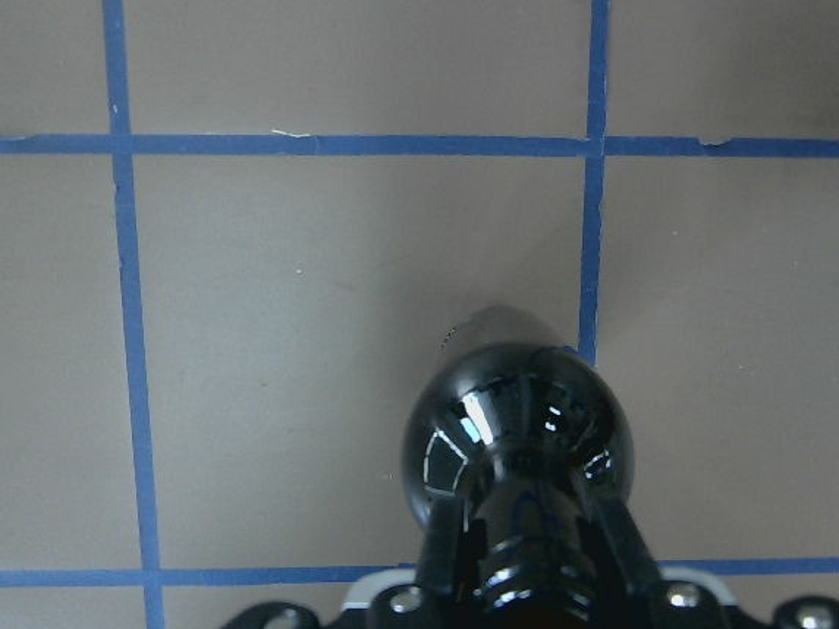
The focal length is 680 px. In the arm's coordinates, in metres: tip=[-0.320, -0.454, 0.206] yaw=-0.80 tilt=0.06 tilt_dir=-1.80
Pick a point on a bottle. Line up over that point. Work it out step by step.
Bottle: pixel (518, 418)
Going straight down, the gripper lands at: (484, 343)
Error right in the picture ≈ 0.002 m
Error up in the picture ≈ 0.016 m, after correcting for the viewing angle (in raw pixels, the point is below the landing spot)
Picture right, in the arm's axes = (cos(yaw), sin(yaw)) = (cos(-0.80), sin(-0.80)) = (0.697, -0.717)
Picture up, in the arm's axes = (-sin(yaw), cos(yaw)) = (0.717, 0.697)
Move = error right × picture right + error up × picture up = 0.002 × (0.697, -0.717) + 0.016 × (0.717, 0.697) = (0.013, 0.010) m
New position = tip + move = (-0.320, -0.454) + (0.013, 0.010) = (-0.307, -0.444) m
Distance to move = √(0.013² + 0.010²) = 0.016 m
Lined up to begin with (within 0.02 m)? 0.016 < 0.02, so yes
